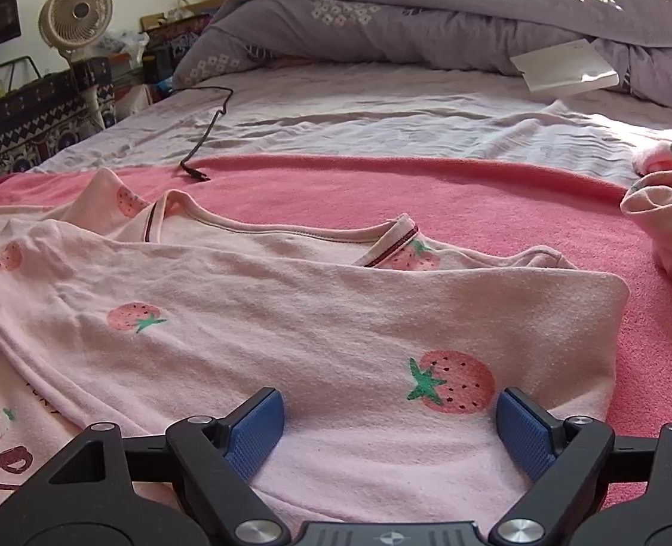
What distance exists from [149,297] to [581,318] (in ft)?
0.661

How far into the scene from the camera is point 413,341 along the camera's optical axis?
0.168 m

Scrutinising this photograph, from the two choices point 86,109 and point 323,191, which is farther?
point 86,109

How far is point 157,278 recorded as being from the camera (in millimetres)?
232

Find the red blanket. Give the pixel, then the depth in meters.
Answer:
(502,194), 0.295 meters

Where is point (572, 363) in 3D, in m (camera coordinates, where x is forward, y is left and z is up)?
(0.141, -0.083, -0.032)

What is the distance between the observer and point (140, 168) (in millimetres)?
452

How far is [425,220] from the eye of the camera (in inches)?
10.78

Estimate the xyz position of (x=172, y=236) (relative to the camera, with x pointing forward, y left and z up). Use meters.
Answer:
(0.284, 0.109, 0.025)

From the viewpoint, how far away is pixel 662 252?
7.81 inches

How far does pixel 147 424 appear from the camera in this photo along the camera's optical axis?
0.146 metres

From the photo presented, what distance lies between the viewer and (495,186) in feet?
1.007

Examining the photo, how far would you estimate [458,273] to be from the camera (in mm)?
186

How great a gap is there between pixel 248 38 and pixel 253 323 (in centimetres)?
90.4

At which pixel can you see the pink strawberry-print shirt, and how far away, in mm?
(293, 325), 186 mm

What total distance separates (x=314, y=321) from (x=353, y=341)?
2.2 cm

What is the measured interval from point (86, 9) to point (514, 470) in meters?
1.667

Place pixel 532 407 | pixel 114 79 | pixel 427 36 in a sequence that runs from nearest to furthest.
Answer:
pixel 532 407
pixel 427 36
pixel 114 79

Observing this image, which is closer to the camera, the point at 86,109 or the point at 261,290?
the point at 261,290
